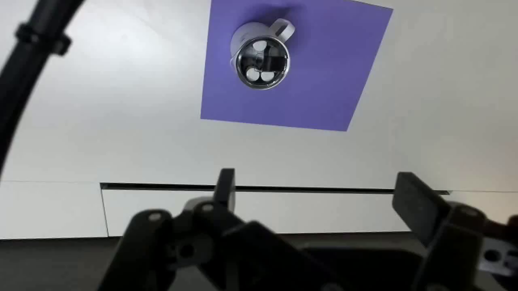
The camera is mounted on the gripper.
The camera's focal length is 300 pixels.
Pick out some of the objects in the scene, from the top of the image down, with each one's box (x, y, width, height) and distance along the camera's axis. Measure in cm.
purple paper sheet: [201, 0, 191, 131]; 56.1 cm
white mug: [230, 19, 65, 70]; 43.3 cm

